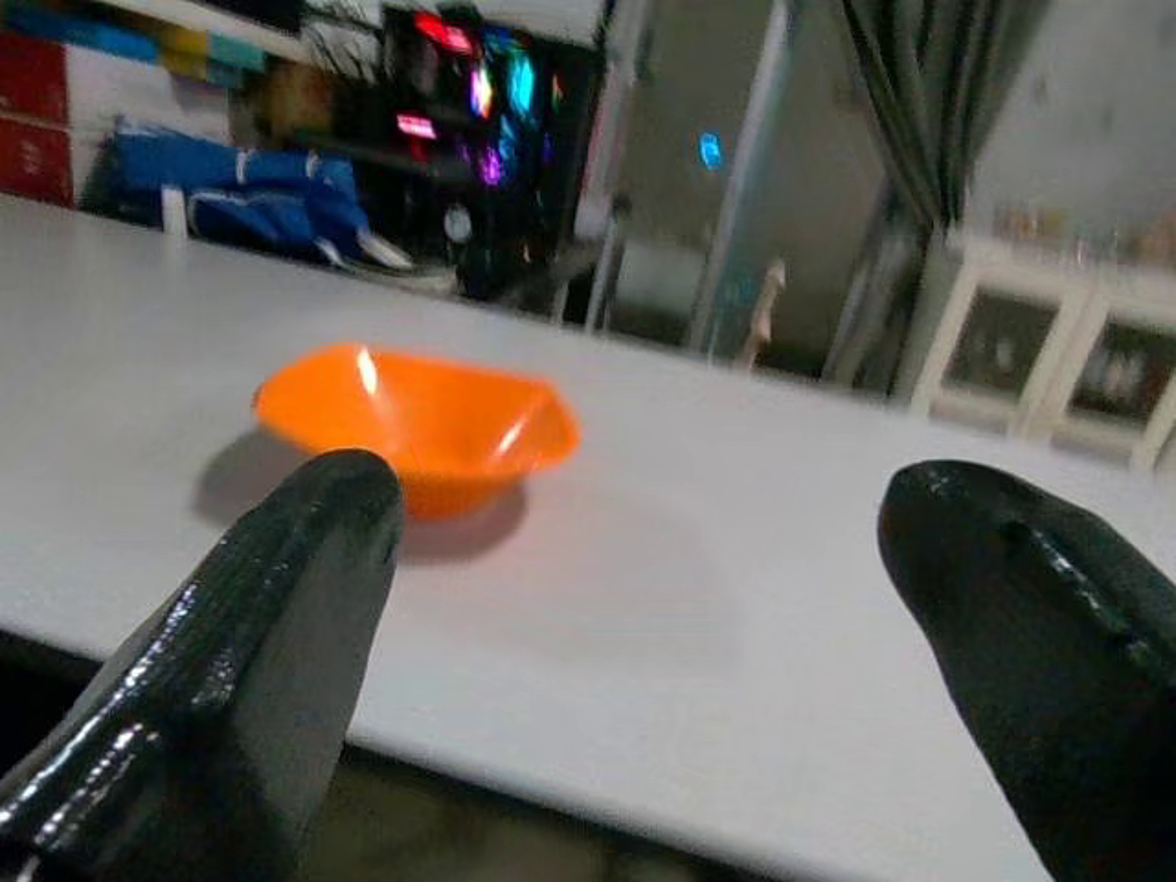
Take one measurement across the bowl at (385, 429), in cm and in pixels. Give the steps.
Actual size ≈ 15.8 cm
Edges: (252, 404), (559, 463)
Size in the image = √((559 − 252)² + (463 − 404)²) = 313 px
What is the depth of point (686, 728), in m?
0.288
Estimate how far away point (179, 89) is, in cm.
115.0
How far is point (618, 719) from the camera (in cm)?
28.6
